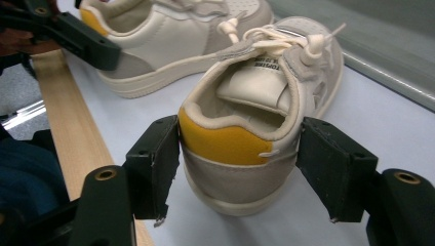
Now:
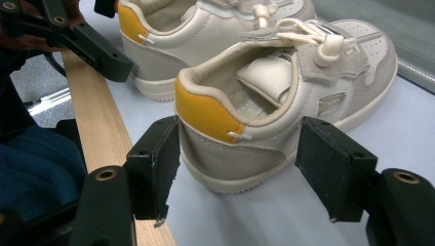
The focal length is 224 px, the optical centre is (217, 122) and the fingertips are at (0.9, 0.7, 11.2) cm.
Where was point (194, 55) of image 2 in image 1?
[155, 55]
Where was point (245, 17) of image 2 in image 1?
[201, 19]
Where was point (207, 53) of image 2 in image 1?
[167, 52]
